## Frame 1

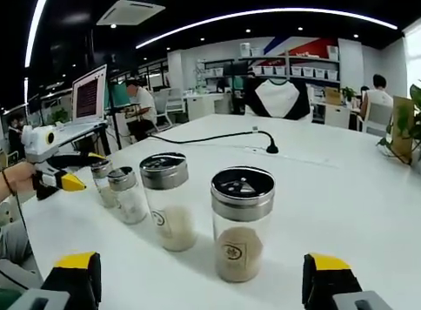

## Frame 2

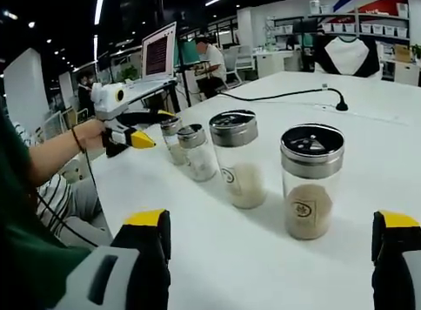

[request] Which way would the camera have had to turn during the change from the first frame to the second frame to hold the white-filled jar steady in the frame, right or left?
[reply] right
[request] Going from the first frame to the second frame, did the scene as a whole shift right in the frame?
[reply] yes
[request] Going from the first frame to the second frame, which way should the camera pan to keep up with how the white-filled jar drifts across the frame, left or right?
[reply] right
